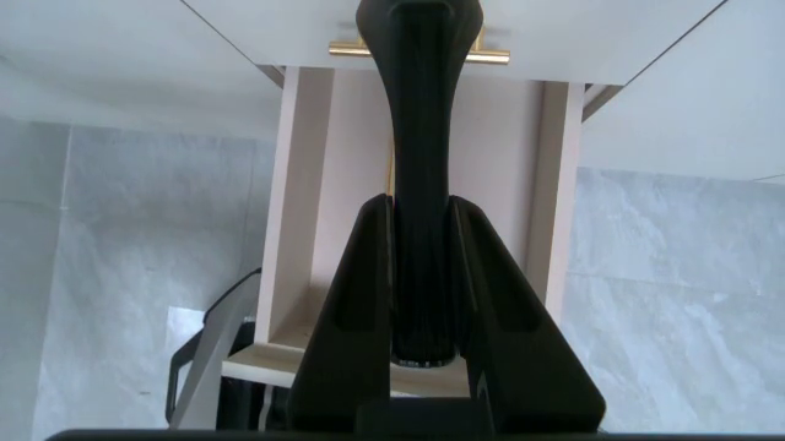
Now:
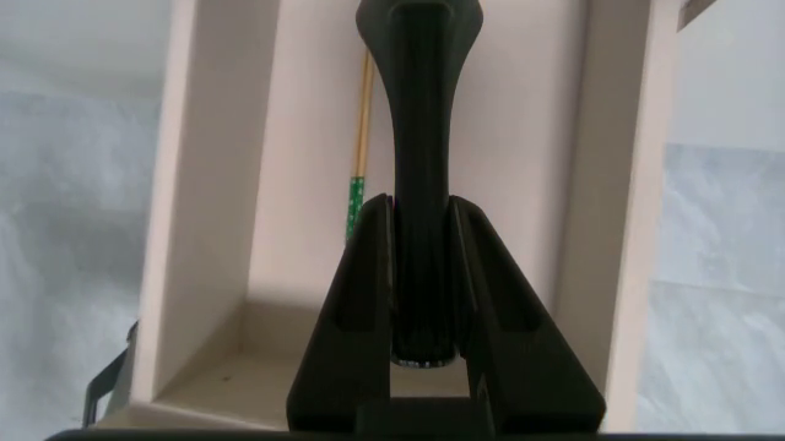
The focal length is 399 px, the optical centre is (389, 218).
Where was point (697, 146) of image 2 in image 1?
[645, 173]
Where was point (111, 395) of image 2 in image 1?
[190, 364]
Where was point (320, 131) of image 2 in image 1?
[362, 168]
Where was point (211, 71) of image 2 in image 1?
[299, 135]
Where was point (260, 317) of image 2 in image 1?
[319, 300]
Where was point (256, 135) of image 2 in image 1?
[318, 171]
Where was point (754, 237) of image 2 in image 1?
[693, 243]
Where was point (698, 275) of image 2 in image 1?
[650, 273]
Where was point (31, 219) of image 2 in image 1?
[107, 228]
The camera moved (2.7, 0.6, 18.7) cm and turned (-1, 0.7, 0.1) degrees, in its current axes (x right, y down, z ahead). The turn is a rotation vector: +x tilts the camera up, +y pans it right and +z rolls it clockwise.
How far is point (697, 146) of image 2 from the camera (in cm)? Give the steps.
Match in image 1: (645, 173)
Lens distortion: small
With the camera's turn undone = (645, 173) rotated by (1, -0.7, -0.1) degrees = (639, 166)
Parallax in x = 639 − 697 = -58 px
Pixels from centre = 639 − 389 = 250 px
Depth = (focal length × move right − pixels from centre × move ahead) / parallax = (399 × 2.7 − 250 × 18.7) / (-58) = (1077.3 − 4675) / (-58) = -3597.7 / (-58) = 62.0 cm
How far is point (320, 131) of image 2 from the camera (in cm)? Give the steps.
Match in image 1: (362, 168)
Lens distortion: small
With the camera's turn undone = (362, 168) rotated by (1, -0.7, -0.1) degrees = (357, 161)
Parallax in x = 357 − 320 = 37 px
Pixels from centre = 357 − 389 = -32 px
Depth = (focal length × move right − pixels from centre × move ahead) / parallax = (399 × 2.7 − (-32) × 18.7) / 37 = (1077.3 − (-598.4)) / 37 = 1675.7 / 37 = 45.3 cm
